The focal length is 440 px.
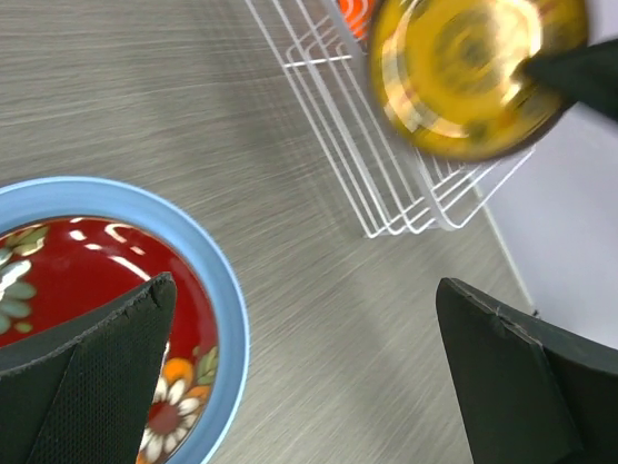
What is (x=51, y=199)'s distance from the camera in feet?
0.856

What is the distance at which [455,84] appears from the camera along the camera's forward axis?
298 millimetres

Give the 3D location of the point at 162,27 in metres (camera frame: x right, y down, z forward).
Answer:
(-0.127, -0.178, 0.378)

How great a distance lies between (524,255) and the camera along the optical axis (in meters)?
0.762

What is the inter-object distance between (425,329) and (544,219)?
375 mm

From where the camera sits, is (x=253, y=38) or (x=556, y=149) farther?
(x=556, y=149)

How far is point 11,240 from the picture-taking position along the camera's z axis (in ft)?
0.787

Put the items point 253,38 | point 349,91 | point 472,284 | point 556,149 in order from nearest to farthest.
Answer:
point 253,38 → point 349,91 → point 472,284 → point 556,149

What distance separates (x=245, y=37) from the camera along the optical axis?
0.442 meters

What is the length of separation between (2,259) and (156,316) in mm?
159

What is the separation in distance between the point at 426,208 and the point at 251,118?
0.844 feet

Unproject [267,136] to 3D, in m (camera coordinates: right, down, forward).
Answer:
(-0.040, -0.092, 0.421)

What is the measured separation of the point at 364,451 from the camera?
0.383m

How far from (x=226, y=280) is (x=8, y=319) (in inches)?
5.09

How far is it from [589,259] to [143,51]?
71.0cm

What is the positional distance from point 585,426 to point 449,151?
0.829 feet

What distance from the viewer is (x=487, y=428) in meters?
0.107

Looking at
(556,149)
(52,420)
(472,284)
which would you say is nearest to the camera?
(52,420)

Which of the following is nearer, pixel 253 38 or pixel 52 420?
pixel 52 420

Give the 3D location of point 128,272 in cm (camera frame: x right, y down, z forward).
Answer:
(-11.6, 2.6, 28.2)

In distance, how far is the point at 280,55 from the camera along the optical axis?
1.544 ft

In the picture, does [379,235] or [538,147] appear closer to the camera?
[379,235]

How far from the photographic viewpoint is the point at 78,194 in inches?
10.64
